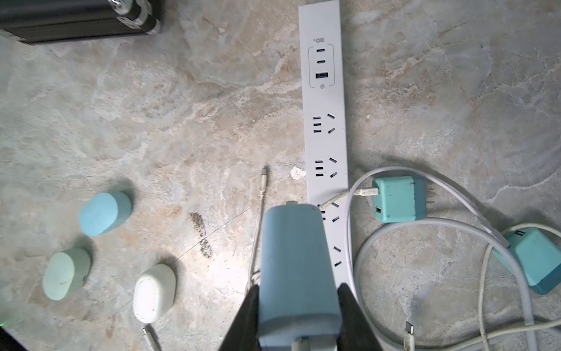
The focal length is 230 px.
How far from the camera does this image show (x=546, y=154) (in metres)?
0.221

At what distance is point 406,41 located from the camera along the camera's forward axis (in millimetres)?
243

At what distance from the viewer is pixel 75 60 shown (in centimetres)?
34.0

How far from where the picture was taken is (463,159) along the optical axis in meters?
0.238

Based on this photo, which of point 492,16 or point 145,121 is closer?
point 492,16

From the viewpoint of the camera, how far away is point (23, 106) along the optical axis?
14.16 inches

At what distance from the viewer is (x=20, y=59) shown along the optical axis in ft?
1.177

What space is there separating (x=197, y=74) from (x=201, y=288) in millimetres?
254

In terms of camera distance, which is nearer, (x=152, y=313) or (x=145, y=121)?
(x=152, y=313)

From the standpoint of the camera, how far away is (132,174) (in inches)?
12.85

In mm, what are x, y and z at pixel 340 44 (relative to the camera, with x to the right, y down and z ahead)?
(63, -127, 234)

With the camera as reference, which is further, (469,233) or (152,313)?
(152,313)

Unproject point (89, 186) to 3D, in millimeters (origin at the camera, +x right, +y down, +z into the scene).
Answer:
(-260, 13, 340)

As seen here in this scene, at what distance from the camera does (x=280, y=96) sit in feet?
0.916

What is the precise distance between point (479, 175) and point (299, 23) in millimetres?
244

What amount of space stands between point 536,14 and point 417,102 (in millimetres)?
140

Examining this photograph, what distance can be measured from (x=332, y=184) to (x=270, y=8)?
8.28 inches

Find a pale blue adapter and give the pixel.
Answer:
(295,257)
